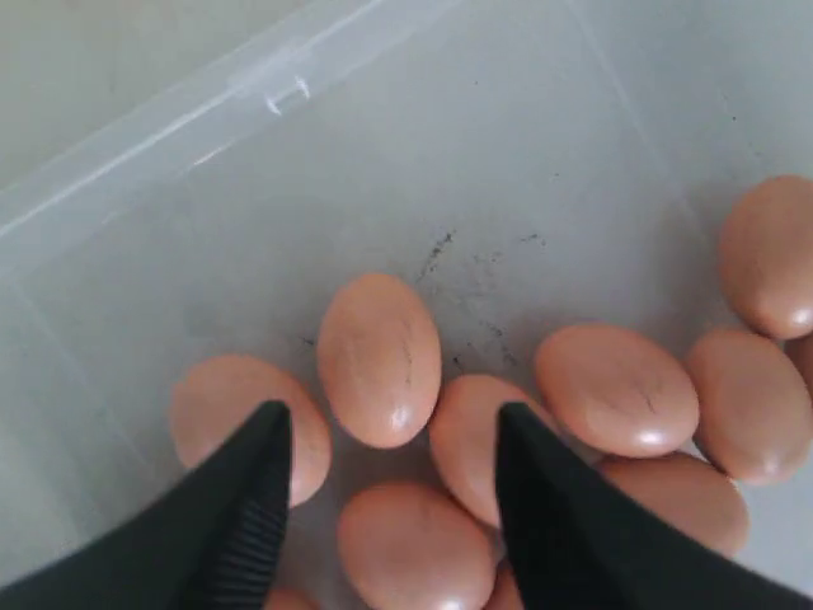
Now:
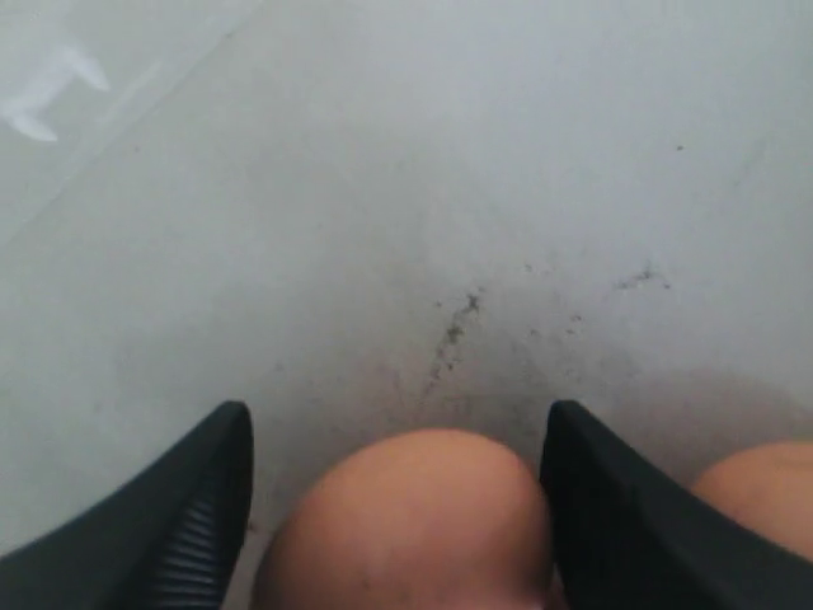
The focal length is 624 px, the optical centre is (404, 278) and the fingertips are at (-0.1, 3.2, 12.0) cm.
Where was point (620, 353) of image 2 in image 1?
[517, 275]
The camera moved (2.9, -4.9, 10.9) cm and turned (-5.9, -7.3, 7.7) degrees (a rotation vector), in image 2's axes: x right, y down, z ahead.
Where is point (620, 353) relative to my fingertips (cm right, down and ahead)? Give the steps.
Match in image 1: (517, 275)
Lens distortion: small
Corrected for the turn = (517, 275) rotated by (5.9, 7.3, -7.7) degrees = (597, 188)
Parallax in y = 188 - 353 = -165 px
Pixels from centre = 188 - 278 = -90 px
Depth = (focal length · move down - pixels from centre · move ahead) / parallax = (624 · (-4.9) - (-90) · 10.9) / (-165) = (-3057.6 - (-981)) / (-165) = -2076.6 / (-165) = 12.6 cm
Right of the camera = (x - centre x) · depth / focal length = (620 - 404) · 12.6 / 624 = 4.4 cm
Down from the camera = (y - centre y) · depth / focal length = (353 - 278) · 12.6 / 624 = 1.5 cm
Offset = (right, down, depth) - fingertips = (4.4, 1.5, 12.6) - (-0.1, 3.2, 12.0) = (4.5, -1.7, 0.6) cm
Would the fingertips close on that exact spot? maybe
